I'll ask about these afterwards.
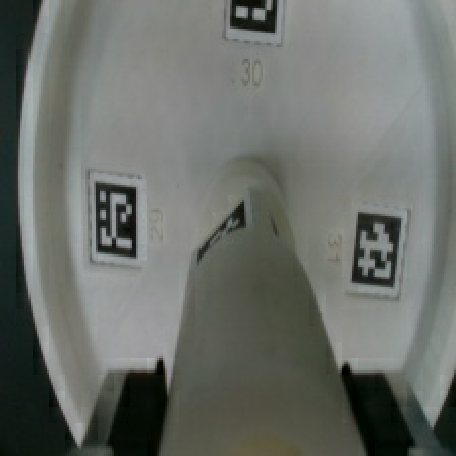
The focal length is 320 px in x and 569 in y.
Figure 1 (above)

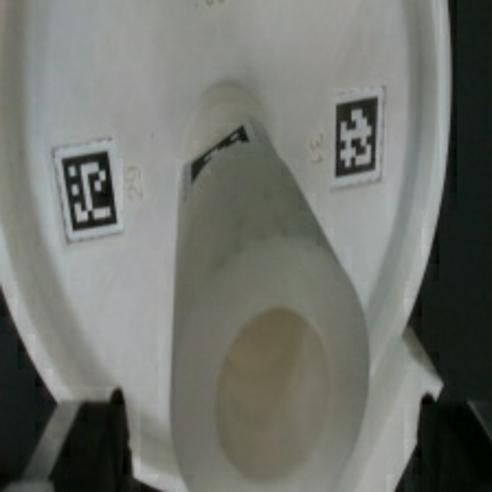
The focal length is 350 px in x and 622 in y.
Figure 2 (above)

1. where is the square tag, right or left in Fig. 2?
left
